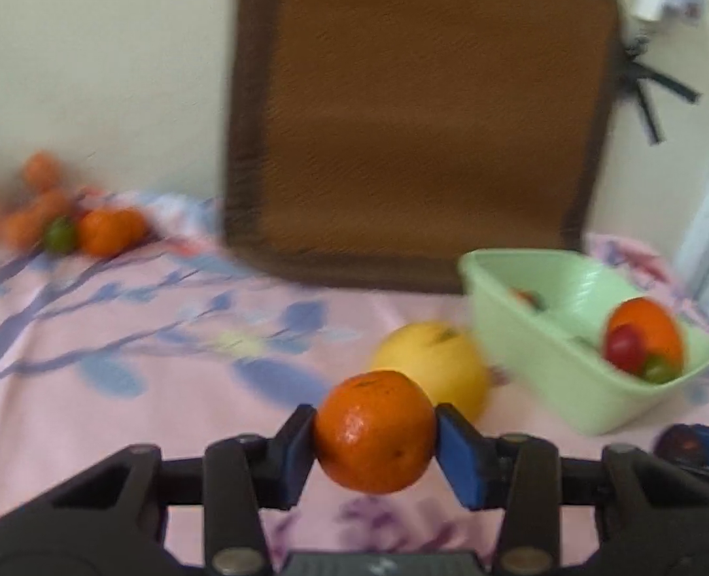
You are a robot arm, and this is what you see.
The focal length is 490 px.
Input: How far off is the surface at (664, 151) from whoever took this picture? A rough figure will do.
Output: 52 cm
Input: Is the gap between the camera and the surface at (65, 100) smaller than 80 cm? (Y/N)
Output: Y
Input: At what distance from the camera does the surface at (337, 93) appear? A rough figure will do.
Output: 39 cm
